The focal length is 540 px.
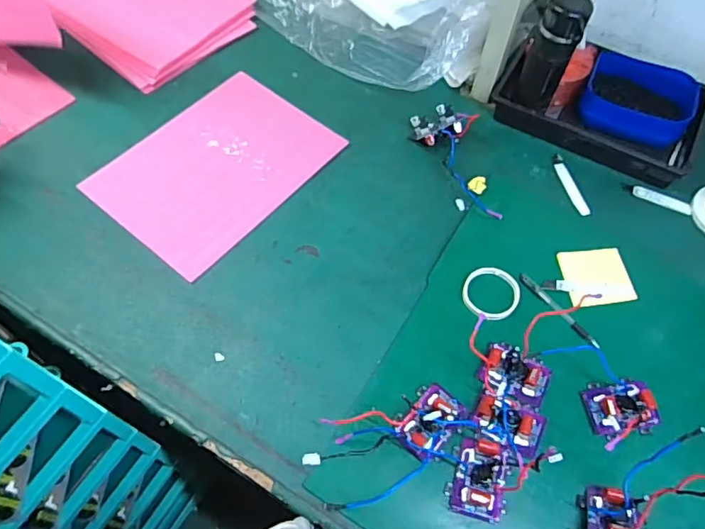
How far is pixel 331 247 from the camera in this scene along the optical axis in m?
0.908

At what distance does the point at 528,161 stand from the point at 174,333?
27.23 inches

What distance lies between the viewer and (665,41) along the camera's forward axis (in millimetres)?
1036

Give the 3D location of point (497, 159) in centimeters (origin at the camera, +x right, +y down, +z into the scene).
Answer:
(27.3, -19.8, 100.6)

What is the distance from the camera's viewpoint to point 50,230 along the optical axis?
93.6 cm

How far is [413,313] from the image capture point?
0.848 m

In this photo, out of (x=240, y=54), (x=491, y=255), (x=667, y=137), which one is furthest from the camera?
(x=240, y=54)

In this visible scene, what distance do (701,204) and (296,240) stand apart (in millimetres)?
729

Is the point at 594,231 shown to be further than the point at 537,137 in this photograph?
No

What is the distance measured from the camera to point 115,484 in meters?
0.947

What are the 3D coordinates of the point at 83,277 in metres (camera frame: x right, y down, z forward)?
(-0.433, 0.022, 0.892)

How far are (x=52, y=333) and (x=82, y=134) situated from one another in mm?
406

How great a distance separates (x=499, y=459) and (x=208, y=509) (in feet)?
2.970

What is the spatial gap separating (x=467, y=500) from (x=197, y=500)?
88.3cm

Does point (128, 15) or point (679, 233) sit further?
point (128, 15)

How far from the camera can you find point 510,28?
923 millimetres

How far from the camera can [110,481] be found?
3.092 ft

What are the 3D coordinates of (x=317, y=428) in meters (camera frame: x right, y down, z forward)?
(-0.049, 0.232, 0.763)

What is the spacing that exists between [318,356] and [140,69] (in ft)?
2.264

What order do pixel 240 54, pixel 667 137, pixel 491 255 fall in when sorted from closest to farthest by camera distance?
pixel 491 255 → pixel 667 137 → pixel 240 54

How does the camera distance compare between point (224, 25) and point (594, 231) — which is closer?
point (594, 231)

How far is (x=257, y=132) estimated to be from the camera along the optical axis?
1.035 metres

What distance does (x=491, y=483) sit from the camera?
70.7 centimetres
